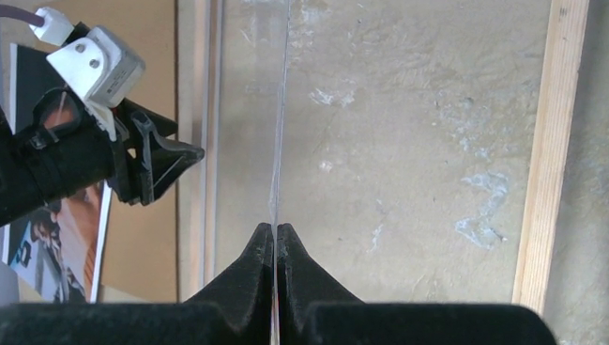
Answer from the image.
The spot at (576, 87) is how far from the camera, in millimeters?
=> 287 mm
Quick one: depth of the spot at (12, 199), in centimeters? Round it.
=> 28 cm
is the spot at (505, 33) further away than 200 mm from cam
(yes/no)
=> Yes
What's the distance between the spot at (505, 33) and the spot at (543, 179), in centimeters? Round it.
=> 11 cm
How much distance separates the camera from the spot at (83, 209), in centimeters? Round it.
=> 57 cm
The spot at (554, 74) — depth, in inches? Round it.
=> 11 in
